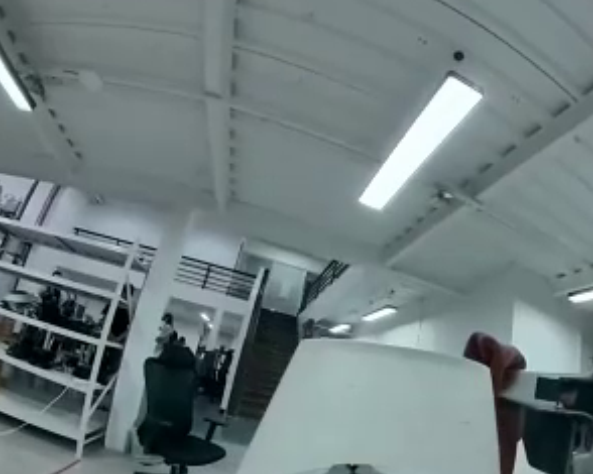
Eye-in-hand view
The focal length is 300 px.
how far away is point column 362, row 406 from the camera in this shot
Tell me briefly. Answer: Point column 362, row 406 appears at a camera distance of 143mm.
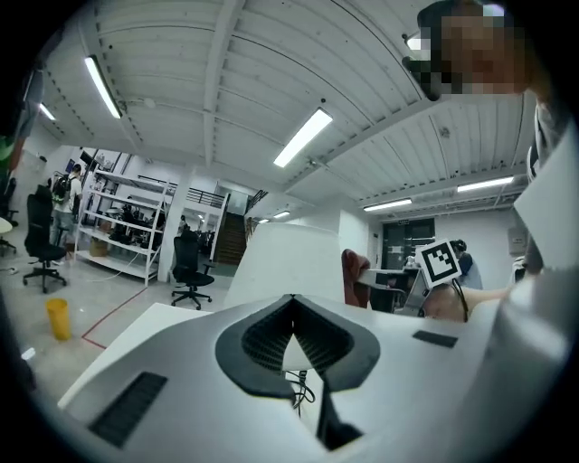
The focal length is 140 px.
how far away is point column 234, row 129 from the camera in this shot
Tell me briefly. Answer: Point column 234, row 129 appears at a camera distance of 1943mm.
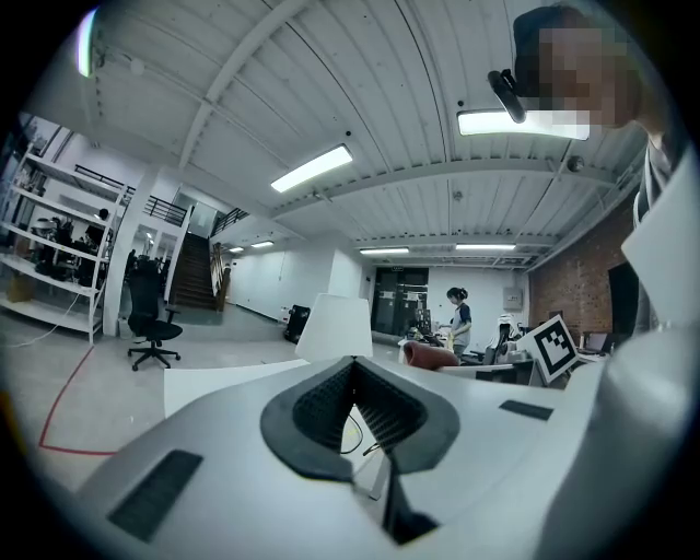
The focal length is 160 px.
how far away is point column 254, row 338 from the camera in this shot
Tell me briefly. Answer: Point column 254, row 338 appears at a camera distance of 3182mm.
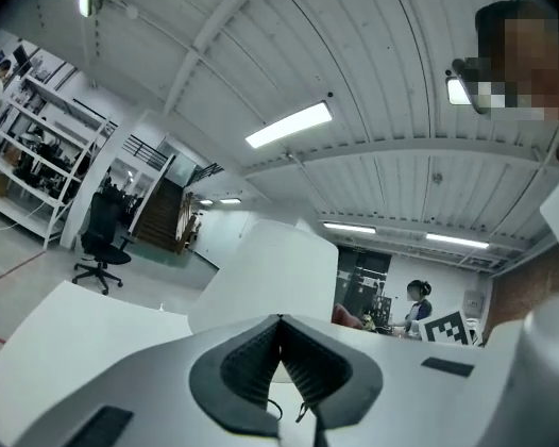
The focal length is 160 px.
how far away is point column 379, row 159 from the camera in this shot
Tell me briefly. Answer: Point column 379, row 159 appears at a camera distance of 2008mm.
